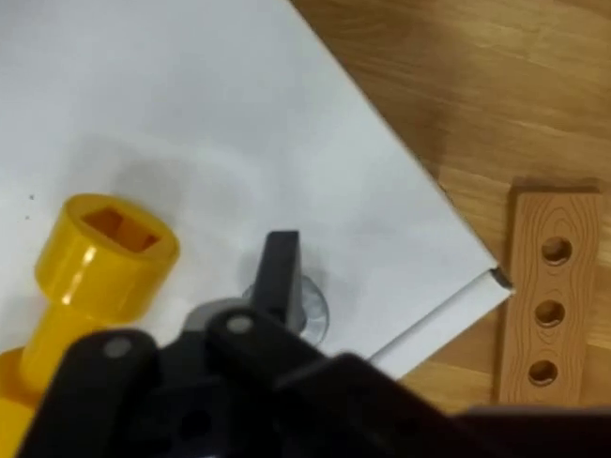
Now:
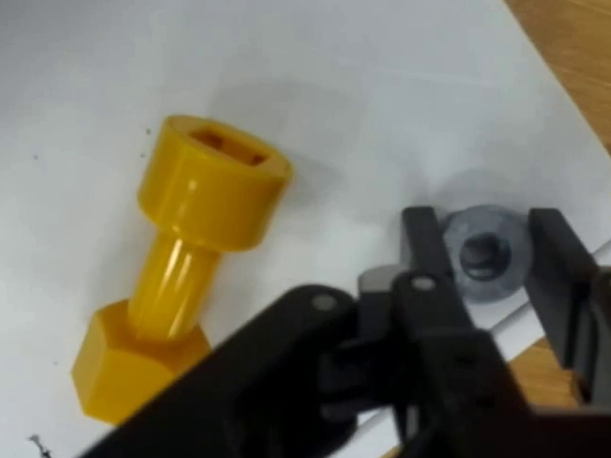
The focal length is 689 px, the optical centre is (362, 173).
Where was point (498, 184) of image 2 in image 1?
[356, 241]
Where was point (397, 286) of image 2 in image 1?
on the gripper
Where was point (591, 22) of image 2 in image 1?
[496, 64]
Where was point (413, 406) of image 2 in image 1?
on the gripper
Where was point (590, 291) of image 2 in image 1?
on the gripper
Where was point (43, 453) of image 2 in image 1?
out of view
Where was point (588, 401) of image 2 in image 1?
on the gripper
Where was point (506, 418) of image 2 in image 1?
on the gripper
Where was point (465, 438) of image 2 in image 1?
on the gripper
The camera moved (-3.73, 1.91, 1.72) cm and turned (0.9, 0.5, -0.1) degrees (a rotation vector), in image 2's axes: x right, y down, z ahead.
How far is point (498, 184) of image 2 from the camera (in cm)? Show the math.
Match in image 1: (356, 241)
Lens distortion: small
Corrected for the turn = (356, 241) rotated by (-0.9, -0.5, 0.1) degrees = (350, 252)
Disparity in x = 350 - 498 = -148 px
Pixels from centre = 350 - 362 = -12 px
Depth = (focal length · move right - pixels from centre · move ahead) / disparity = (689 · (-3.73) - (-12) · 1.72) / (-148) = (-2569.97 - (-20.64)) / (-148) = -2549.33 / (-148) = 17.2 cm
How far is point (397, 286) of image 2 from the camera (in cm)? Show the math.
Match in image 1: it moves with the camera, so can't triangulate
Estimated depth ≈ 12.7 cm
